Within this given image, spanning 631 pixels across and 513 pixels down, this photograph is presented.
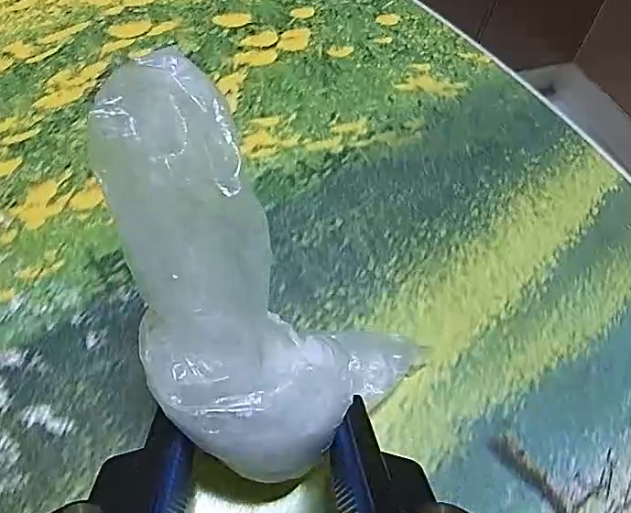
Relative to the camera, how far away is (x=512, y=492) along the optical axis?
0.13m

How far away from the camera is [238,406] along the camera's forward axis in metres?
0.10

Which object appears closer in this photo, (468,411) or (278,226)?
(468,411)

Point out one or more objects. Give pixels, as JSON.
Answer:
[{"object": "white translucent plastic bag", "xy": [198, 245]}]

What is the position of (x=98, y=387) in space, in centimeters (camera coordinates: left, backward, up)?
(5.4, -13.2, -3.3)

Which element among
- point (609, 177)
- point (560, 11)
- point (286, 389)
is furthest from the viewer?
point (560, 11)

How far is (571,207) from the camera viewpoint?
0.19 m

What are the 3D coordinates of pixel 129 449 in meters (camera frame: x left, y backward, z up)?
(0.044, -0.125, -0.047)

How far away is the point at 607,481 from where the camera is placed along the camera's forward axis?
0.451 ft

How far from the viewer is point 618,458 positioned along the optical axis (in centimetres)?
14.1

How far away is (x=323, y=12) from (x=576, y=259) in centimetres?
14.9

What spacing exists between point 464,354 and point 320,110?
9.9 centimetres

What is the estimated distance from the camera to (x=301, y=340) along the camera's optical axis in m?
0.12

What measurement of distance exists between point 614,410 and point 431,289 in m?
0.07

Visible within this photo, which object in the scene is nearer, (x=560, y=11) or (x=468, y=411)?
(x=468, y=411)

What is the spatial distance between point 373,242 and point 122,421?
8.8 cm

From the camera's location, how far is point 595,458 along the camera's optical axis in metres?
0.14

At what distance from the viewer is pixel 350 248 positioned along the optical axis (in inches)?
6.56
